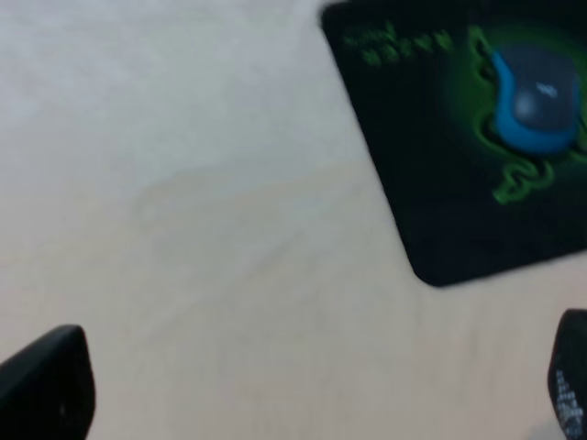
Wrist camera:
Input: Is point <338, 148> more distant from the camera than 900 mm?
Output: No.
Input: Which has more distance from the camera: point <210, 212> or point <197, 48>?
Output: Point <197, 48> is the farther one.
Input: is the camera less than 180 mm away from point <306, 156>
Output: No.
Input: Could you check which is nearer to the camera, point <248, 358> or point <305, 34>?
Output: Point <248, 358> is closer.
